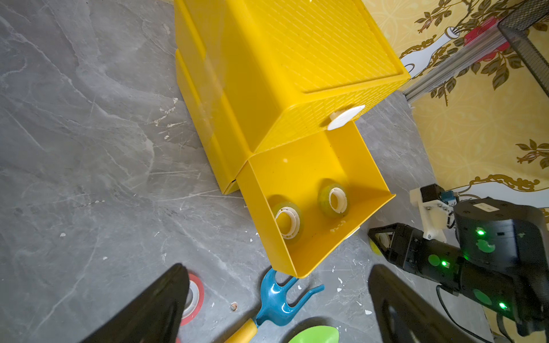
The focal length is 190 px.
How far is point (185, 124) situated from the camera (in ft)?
1.059

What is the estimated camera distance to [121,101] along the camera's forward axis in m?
0.292

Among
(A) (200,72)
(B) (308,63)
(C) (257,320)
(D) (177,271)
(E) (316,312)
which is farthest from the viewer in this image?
(E) (316,312)

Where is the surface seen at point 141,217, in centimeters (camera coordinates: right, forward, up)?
(-17.8, 25.4, -6.4)

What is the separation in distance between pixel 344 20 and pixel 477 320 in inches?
27.46

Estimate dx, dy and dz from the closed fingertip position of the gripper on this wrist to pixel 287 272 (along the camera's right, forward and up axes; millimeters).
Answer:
(11, 95, -48)

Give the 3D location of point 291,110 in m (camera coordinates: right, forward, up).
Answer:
(0.011, 0.127, 0.035)

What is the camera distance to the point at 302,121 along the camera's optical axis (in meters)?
0.160

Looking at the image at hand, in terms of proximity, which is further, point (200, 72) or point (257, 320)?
point (257, 320)

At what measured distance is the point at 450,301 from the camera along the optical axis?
445 mm

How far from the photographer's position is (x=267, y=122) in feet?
0.464

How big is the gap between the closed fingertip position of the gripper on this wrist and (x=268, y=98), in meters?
0.102

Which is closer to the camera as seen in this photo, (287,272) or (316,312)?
(287,272)

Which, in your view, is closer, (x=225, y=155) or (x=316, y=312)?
(x=225, y=155)

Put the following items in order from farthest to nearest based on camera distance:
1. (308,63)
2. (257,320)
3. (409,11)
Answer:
(409,11) → (257,320) → (308,63)

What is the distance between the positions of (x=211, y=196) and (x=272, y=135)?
18.8 cm

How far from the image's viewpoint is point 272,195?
25.9 centimetres

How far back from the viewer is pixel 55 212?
0.727ft

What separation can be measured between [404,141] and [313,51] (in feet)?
1.908

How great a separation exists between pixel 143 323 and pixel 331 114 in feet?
0.607

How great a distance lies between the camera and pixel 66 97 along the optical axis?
264 millimetres

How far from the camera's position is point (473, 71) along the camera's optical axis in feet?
1.971

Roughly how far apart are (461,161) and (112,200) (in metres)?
0.889

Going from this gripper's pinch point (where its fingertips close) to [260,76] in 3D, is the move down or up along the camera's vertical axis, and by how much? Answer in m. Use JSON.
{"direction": "up", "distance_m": 0.109}

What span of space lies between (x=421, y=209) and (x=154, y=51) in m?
0.546

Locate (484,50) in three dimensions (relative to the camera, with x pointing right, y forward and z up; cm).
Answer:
(62.7, 57.3, 32.7)

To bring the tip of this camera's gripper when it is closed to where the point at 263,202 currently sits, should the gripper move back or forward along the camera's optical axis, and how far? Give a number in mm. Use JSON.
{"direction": "forward", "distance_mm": 98}
